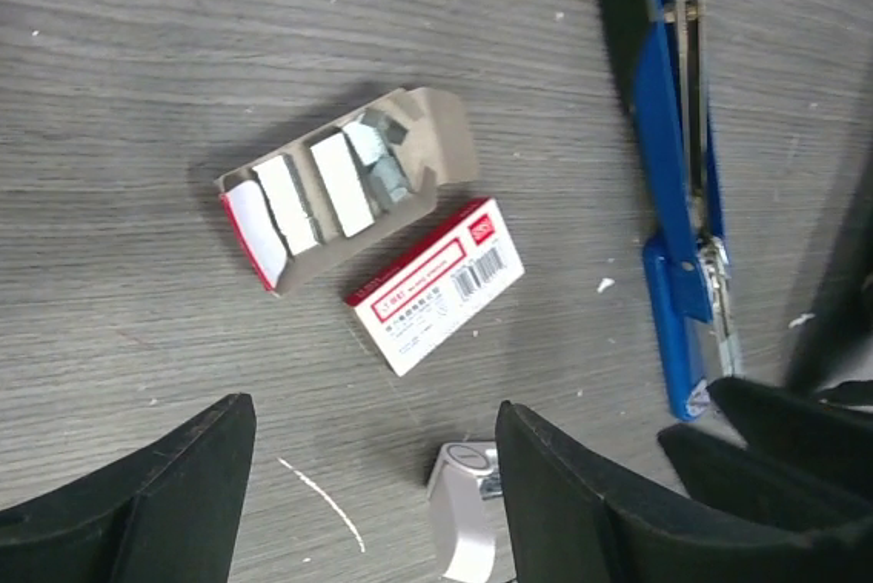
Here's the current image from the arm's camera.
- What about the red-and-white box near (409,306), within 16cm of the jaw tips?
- Yes.
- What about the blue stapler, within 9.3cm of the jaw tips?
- No.
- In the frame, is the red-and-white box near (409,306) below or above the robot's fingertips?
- Above.
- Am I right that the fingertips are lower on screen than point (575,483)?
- No.
